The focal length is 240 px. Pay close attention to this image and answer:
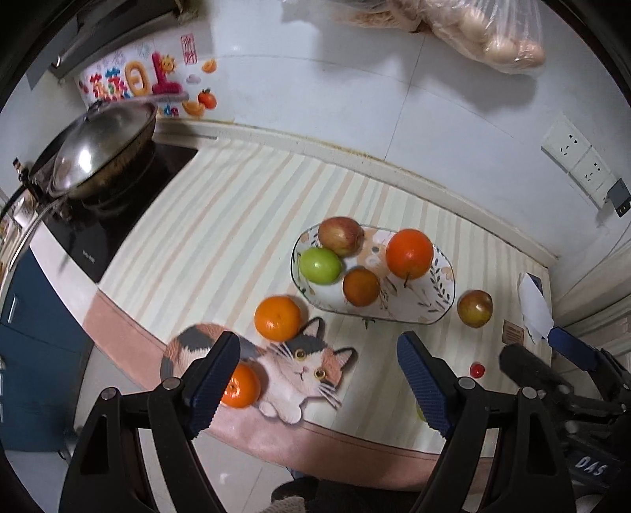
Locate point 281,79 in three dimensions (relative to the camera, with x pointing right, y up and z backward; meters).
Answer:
(-0.069, 0.362, -0.356)

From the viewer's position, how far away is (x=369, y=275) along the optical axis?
32.5cm

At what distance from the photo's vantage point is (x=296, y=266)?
1.184 ft

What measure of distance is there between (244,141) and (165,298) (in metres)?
0.407

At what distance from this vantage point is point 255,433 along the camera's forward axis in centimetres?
27.2

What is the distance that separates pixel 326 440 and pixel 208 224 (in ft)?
1.341

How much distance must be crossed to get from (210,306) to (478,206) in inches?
22.33

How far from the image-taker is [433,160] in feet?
1.318

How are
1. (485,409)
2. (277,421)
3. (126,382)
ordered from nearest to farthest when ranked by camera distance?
(485,409)
(277,421)
(126,382)

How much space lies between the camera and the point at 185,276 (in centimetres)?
36.5

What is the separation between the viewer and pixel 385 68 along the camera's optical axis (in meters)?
0.279

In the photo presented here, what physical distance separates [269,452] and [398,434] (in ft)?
0.618

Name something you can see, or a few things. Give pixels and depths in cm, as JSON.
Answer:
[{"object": "small red tomato", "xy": [477, 370], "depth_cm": 31.2}, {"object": "reddish apple", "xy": [475, 308], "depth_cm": 32.7}, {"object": "green apple", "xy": [320, 265], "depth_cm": 32.9}, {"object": "cat-shaped mat", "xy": [304, 371], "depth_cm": 31.8}, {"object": "big orange", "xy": [410, 253], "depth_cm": 32.8}, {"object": "red apple", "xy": [341, 236], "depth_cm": 33.9}]

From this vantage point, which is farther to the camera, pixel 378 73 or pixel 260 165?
pixel 260 165

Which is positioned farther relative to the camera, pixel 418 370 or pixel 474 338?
pixel 474 338

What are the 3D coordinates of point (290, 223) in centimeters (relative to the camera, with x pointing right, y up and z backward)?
(-4.9, 7.9, -42.3)

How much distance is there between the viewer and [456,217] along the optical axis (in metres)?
0.465

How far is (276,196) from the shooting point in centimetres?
44.9
